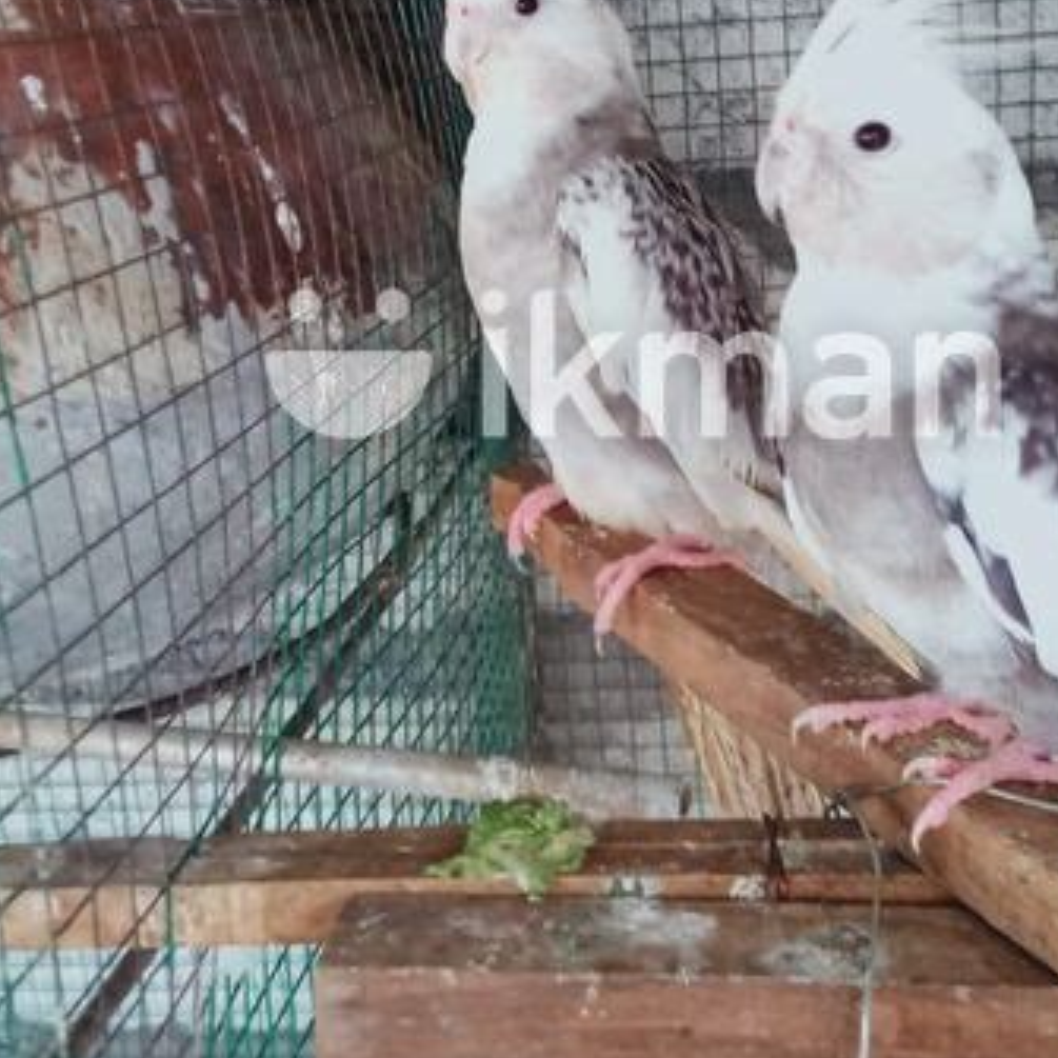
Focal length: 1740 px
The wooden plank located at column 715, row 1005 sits 41.8 centimetres from the camera.
